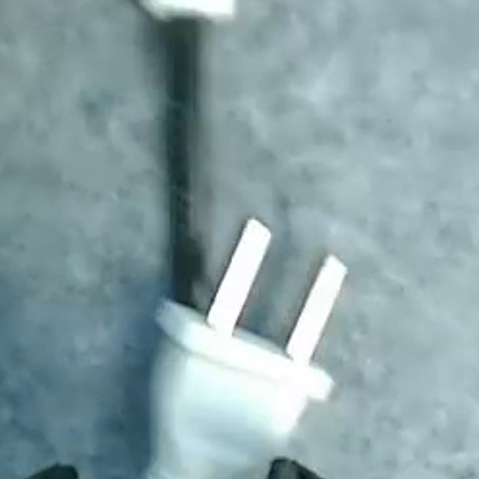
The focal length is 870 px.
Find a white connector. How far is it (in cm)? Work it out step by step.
Location: (232, 393)
Edges: (153, 391), (300, 417)
Size in the image = √((300 - 153)² + (417 - 391)²) = 149 px
Physical size ≈ 2.2 cm
Distance from the camera = focal length · physical size / size in the image = 870 · 2.2 / 149 = 12.8 cm
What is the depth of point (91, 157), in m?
0.13
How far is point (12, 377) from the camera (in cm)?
13.5
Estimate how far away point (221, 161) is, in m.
0.13
